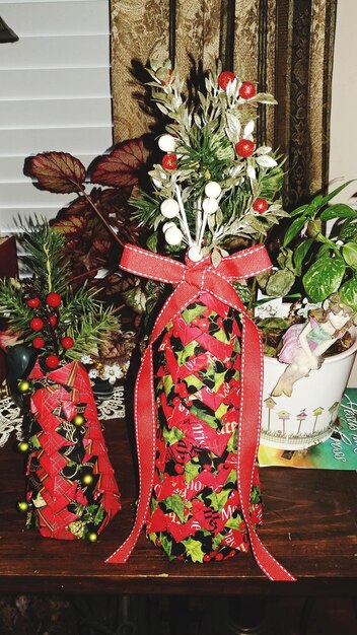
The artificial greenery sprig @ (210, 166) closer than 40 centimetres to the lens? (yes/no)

no

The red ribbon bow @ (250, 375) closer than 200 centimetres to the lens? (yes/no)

yes

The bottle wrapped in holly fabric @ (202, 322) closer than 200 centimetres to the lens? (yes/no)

yes

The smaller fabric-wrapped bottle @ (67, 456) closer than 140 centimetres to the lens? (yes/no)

yes

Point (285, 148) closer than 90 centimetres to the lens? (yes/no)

no

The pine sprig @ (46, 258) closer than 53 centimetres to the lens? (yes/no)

no

